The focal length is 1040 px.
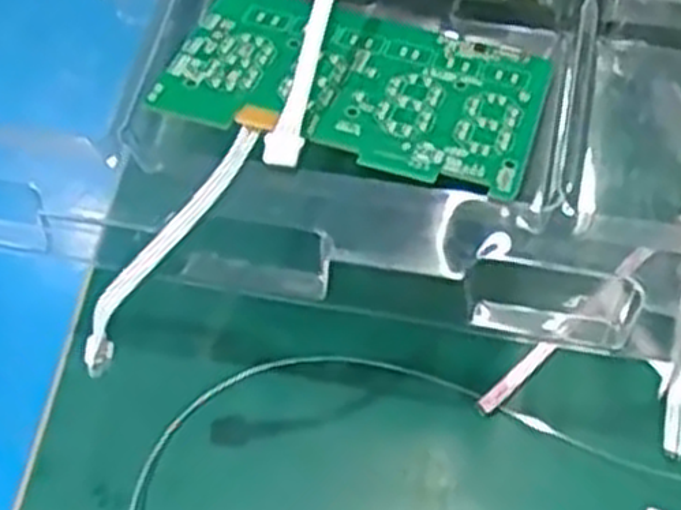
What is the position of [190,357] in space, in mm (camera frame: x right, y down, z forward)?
(-59, 41, 416)

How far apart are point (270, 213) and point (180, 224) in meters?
0.030

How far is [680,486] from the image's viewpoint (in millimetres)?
376

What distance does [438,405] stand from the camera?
1.321ft

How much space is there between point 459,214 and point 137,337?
0.150 meters

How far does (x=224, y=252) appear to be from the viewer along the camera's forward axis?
353mm

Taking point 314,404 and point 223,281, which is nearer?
point 223,281

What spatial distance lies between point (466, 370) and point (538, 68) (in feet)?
0.412

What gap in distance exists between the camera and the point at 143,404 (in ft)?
1.337

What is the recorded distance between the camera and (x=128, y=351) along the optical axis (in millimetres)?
412

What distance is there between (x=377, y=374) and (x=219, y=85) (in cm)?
13.0

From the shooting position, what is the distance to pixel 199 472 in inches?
15.46

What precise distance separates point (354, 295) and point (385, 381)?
0.247 ft

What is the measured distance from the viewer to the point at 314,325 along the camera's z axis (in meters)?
0.421

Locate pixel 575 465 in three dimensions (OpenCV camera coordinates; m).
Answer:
(0.087, 0.078, 0.386)

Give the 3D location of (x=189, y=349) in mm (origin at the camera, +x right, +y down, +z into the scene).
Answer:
(-60, 38, 417)

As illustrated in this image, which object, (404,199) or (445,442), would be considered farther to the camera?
(445,442)

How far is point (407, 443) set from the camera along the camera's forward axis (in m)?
0.395

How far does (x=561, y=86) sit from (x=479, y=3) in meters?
0.049

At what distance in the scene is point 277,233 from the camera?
0.347 m

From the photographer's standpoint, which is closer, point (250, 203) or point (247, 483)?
point (250, 203)
